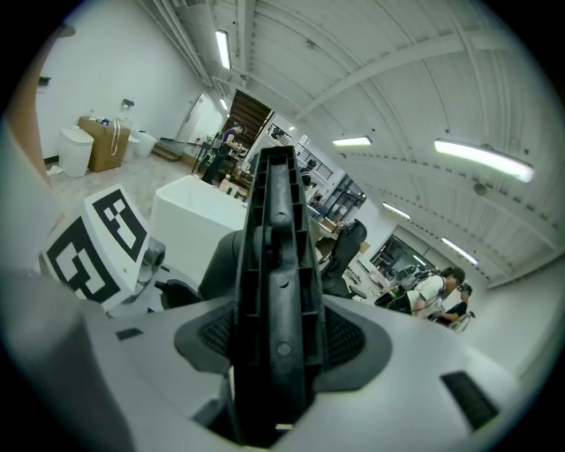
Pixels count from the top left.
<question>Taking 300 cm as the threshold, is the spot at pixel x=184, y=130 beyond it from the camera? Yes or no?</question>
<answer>yes</answer>
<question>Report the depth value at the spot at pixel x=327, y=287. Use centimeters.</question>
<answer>It's roughly 118.4 cm from the lens.</answer>
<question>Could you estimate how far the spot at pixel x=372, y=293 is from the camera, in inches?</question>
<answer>Looks like 125.8 in.</answer>
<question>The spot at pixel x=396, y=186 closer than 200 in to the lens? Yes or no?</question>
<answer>yes</answer>
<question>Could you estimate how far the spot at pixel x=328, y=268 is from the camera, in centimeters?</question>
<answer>129.3 cm.</answer>
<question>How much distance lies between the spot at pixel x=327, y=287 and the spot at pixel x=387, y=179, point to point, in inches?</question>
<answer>Just about 148.0 in.</answer>
